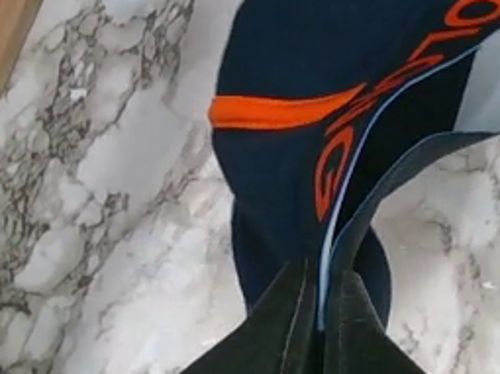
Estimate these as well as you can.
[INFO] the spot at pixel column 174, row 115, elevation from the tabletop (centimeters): 0
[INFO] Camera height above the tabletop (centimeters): 38
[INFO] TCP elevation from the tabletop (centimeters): 23
